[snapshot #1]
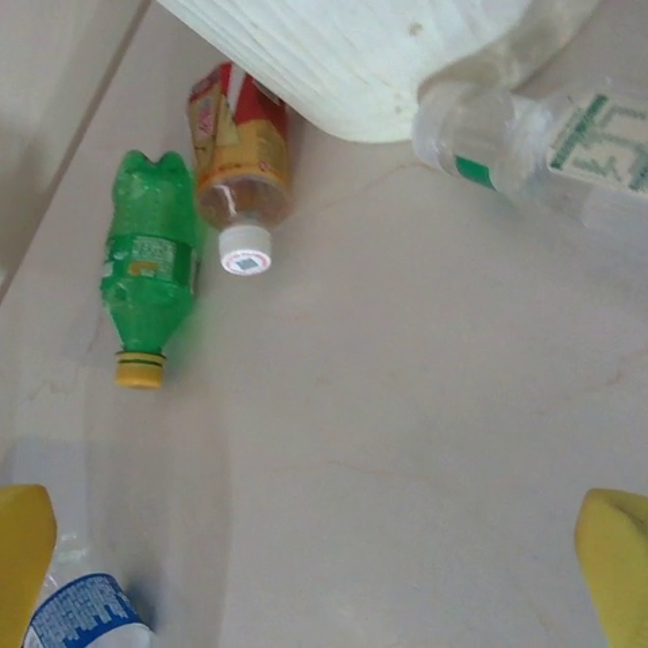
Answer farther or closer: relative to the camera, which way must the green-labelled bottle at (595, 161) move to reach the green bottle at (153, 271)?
farther
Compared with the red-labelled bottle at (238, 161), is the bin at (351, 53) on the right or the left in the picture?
right
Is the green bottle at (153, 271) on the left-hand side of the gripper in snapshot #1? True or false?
true
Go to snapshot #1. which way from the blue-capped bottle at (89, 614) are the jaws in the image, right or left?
right
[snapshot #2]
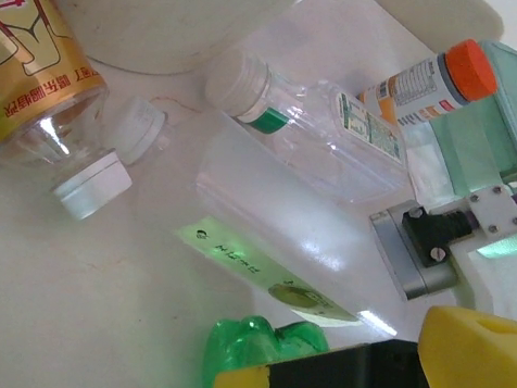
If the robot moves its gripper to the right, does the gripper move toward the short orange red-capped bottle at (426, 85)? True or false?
true
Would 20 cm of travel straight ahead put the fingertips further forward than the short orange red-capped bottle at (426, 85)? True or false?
false
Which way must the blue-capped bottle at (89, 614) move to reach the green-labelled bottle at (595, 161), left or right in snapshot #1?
right
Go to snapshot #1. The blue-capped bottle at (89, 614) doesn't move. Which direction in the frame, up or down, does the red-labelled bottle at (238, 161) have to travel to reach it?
down
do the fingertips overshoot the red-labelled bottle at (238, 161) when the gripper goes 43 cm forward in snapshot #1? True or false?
true
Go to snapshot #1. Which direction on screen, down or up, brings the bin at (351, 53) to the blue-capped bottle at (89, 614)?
down
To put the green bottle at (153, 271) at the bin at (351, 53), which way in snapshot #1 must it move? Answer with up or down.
up
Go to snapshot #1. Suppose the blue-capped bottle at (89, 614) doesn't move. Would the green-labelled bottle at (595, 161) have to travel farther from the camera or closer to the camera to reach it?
farther
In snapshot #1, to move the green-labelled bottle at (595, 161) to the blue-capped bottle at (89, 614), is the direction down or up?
down
